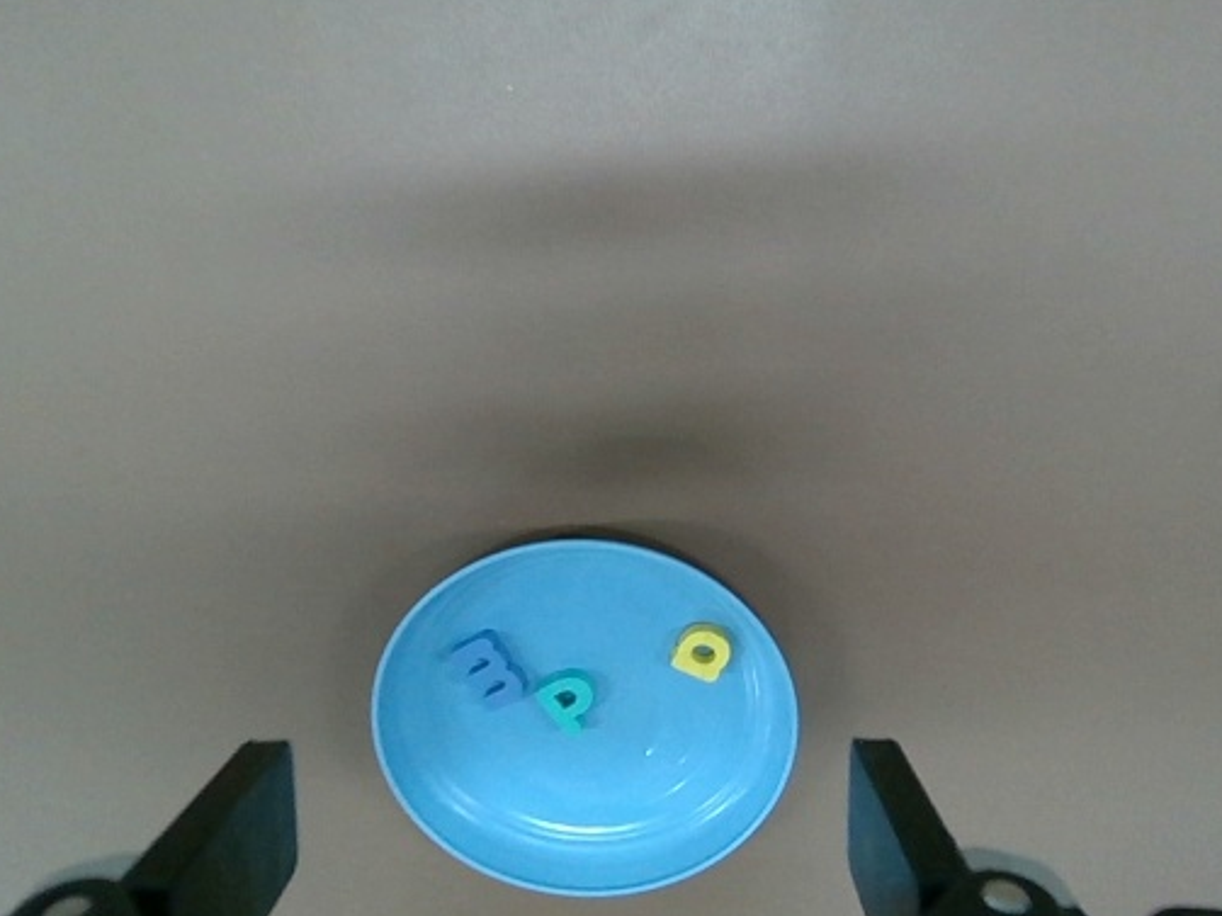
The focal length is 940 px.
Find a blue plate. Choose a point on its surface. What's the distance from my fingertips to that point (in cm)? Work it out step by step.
Where the fingertips would meet: pixel (575, 760), depth ~ 16.4 cm
Blue plate: pixel (574, 764), depth ~ 46.5 cm
Forward = object depth - fingertip depth = 46.5 - 16.4 = 30.1 cm
Right of the fingertips ~ -1.9 cm
Down from the fingertips ~ 11.6 cm
Straight-line distance = sqrt(forward**2 + right**2 + down**2) = sqrt(30.1**2 + (-1.9)**2 + 11.6**2) = 32.3 cm
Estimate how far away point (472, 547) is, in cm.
43.5
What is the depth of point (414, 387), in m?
0.41
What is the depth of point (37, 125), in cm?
37.9
